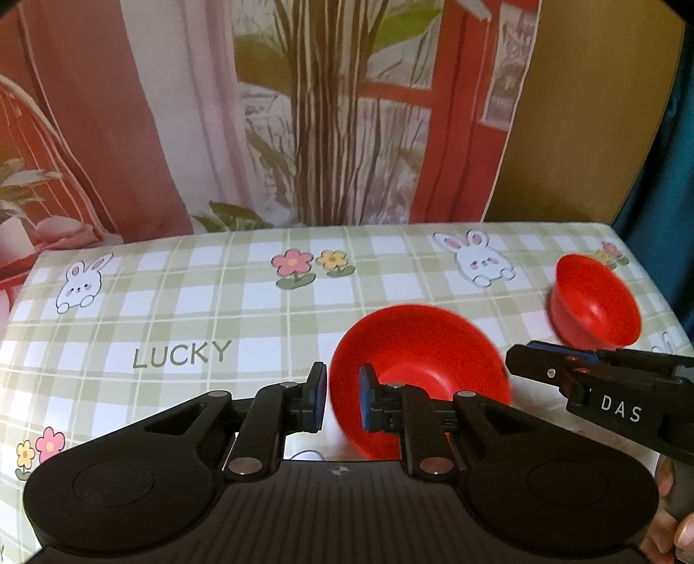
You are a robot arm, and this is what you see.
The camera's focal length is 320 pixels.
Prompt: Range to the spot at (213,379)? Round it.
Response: Maybe 23 centimeters.

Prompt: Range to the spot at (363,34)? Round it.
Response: The spot at (363,34) sits about 21 centimeters away.

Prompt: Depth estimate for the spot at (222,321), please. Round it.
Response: About 26 centimeters from the camera.

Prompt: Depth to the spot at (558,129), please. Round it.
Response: Looks like 29 centimeters.

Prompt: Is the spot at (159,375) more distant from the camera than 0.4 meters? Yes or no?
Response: No.

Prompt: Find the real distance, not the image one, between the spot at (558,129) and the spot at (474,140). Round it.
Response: I'd say 13 centimeters.

